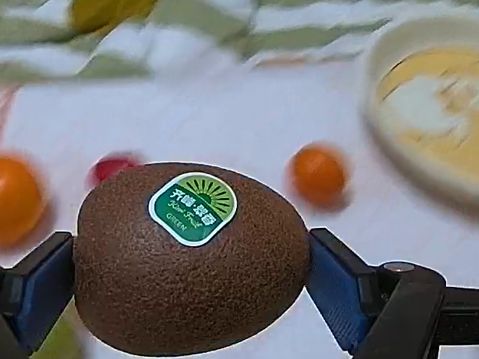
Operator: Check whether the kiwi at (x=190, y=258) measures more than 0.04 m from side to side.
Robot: yep
